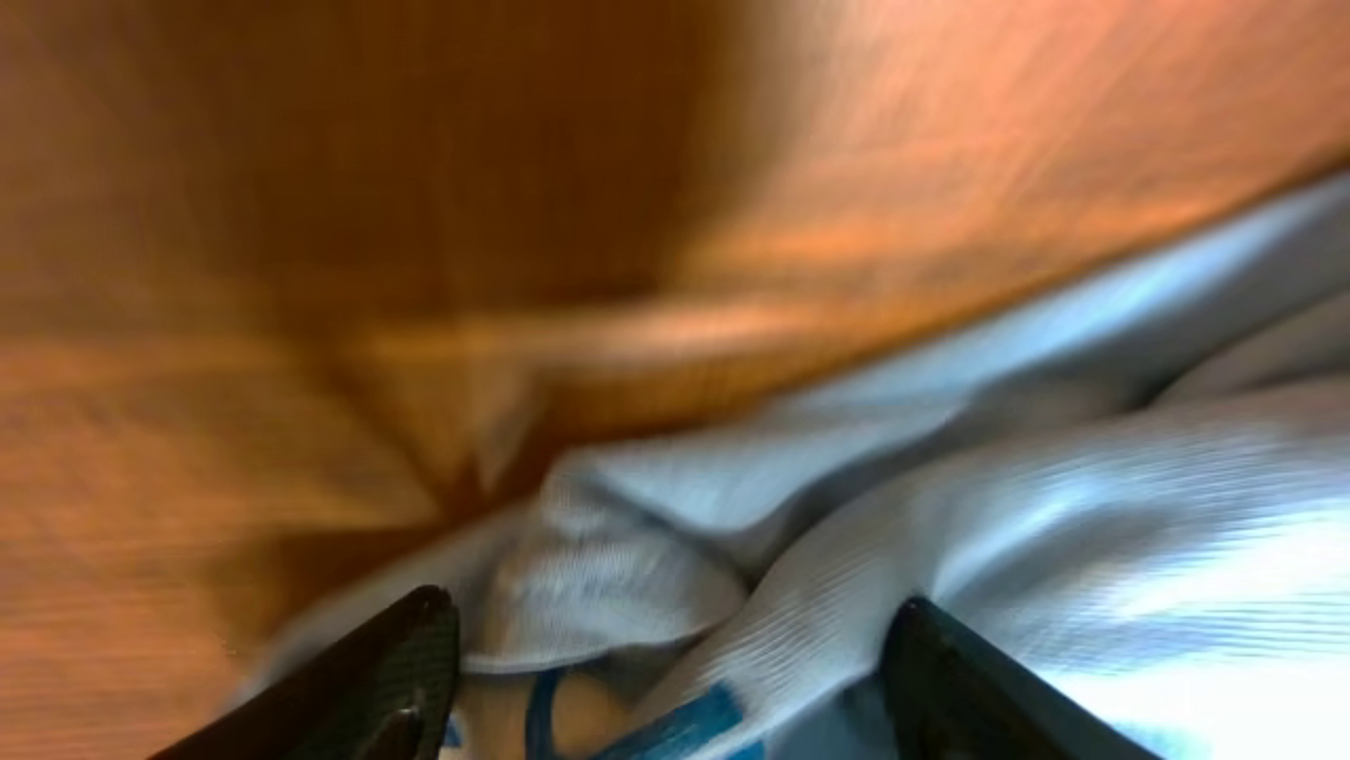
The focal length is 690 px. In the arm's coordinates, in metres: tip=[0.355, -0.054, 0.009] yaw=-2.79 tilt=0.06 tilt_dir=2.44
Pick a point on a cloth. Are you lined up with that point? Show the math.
Cloth: at (1070, 473)
Where the gripper would land: (669, 605)
Error right in the image ~ 0.053 m
Error up in the image ~ 0.022 m
Image right, in the arm's axes = (cos(yaw), sin(yaw)) = (cos(-2.79), sin(-2.79)) = (-0.939, -0.344)
Image up, in the arm's axes = (-sin(yaw), cos(yaw)) = (0.344, -0.939)
Move = error right * image right + error up * image up = 0.053 * (-0.939, -0.344) + 0.022 * (0.344, -0.939) = (-0.042, -0.039) m
New position = tip + move = (0.355, -0.054) + (-0.042, -0.039) = (0.313, -0.093) m
Length of the move = sqrt((-0.042)**2 + (-0.039)**2) = 0.057 m
Lined up (within 0.02 m)? 0.057 >= 0.02, so no
